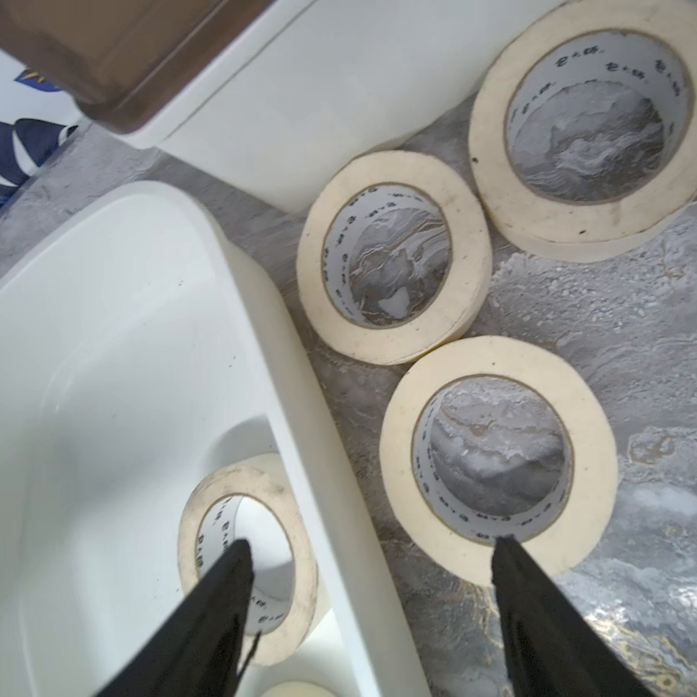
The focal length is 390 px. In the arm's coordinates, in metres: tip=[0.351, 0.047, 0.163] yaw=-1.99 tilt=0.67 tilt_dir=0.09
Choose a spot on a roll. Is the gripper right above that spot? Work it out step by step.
Roll: pixel (384, 182)
Spot straight below the gripper: (470, 457)
Error right in the image: about -0.039 m
Error up in the image: about 0.150 m
Image right, in the arm's axes = (cos(yaw), sin(yaw)) = (cos(-1.99), sin(-1.99)) = (-0.407, -0.913)
Image up, in the arm's axes = (-sin(yaw), cos(yaw)) = (0.913, -0.407)
Move = error right * image right + error up * image up = -0.039 * (-0.407, -0.913) + 0.150 * (0.913, -0.407) = (0.153, -0.025) m
Goal = tip + move = (0.351, 0.047) + (0.153, -0.025) = (0.504, 0.022) m
Distance to move = sqrt(0.153^2 + (-0.025)^2) = 0.155 m
Lined up (within 0.02 m)? 0.155 >= 0.02, so no
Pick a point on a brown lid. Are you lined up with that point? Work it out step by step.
Brown lid: pixel (121, 51)
Spot straight below the gripper: (470, 457)
Error right in the image: about -0.100 m
Error up in the image: about 0.154 m
Image right, in the arm's axes = (cos(yaw), sin(yaw)) = (cos(-1.99), sin(-1.99)) = (-0.407, -0.913)
Image up, in the arm's axes = (-sin(yaw), cos(yaw)) = (0.913, -0.407)
Move = error right * image right + error up * image up = -0.100 * (-0.407, -0.913) + 0.154 * (0.913, -0.407) = (0.181, 0.029) m
Goal = tip + move = (0.351, 0.047) + (0.181, 0.029) = (0.532, 0.076) m
Distance to move = sqrt(0.181^2 + 0.029^2) = 0.183 m
Lined up (within 0.02 m)? 0.183 >= 0.02, so no
